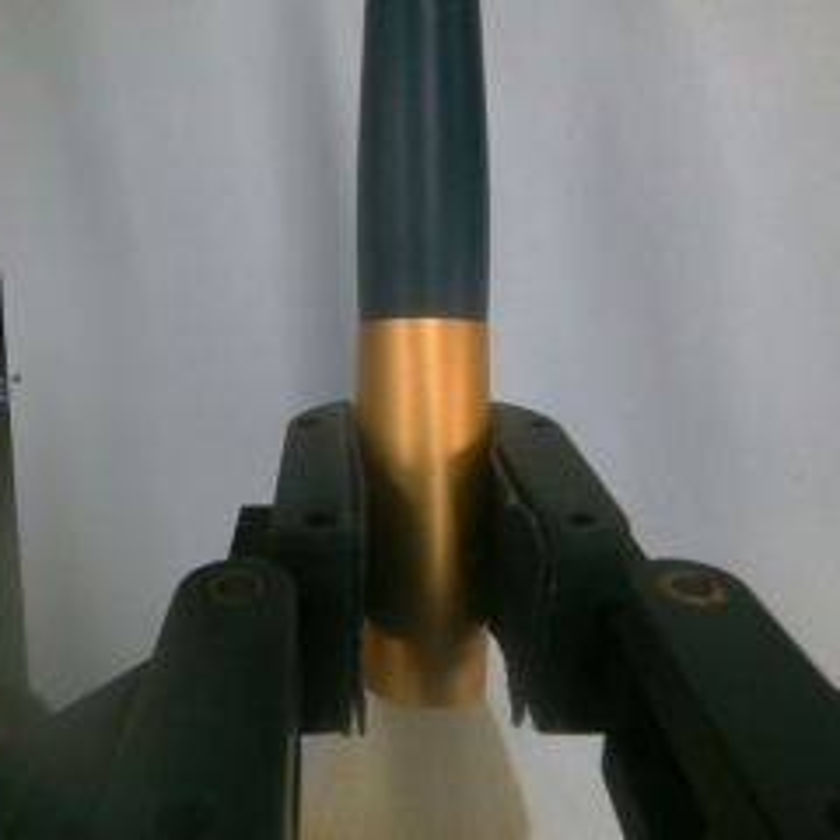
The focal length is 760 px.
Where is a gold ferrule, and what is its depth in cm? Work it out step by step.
Location: (425, 355)
Edges: (423, 320), (423, 705)
Span in the image = 705 − 320 = 385 px
Actual span ≈ 4.1 cm
Depth = focal length × actual span ÷ span in the image = 760 × 4.1 ÷ 385 = 8.1 cm
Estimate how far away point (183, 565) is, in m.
0.178
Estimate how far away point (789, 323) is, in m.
0.172
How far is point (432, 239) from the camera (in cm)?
7.7
